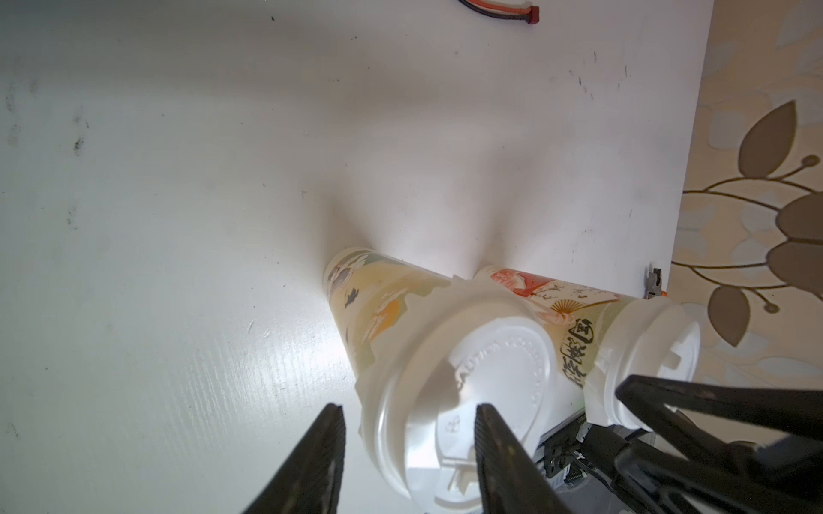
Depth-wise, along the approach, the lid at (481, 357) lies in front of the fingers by two centimetres.
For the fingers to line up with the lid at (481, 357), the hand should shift three centimetres right.
